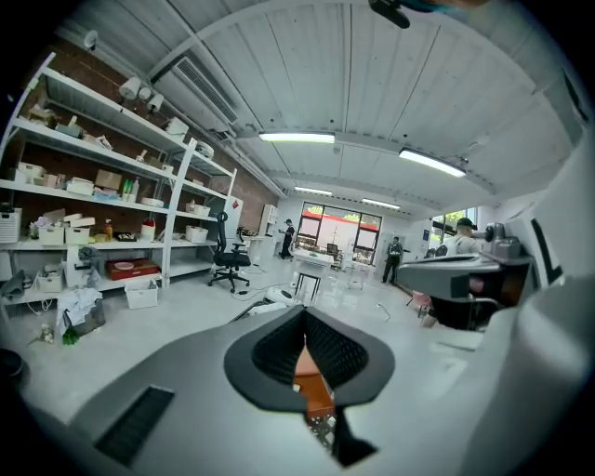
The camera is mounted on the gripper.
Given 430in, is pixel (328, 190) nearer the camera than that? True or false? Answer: true
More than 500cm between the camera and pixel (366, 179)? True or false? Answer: false
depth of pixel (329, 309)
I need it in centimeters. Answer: About 215.4cm from the camera.
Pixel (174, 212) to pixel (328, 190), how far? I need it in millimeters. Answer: I'd say 4170mm.
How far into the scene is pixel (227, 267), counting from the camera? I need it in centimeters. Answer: The camera is 215.1cm from pixel (227, 267).
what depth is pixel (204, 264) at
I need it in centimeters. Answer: Estimated at 225.4cm.
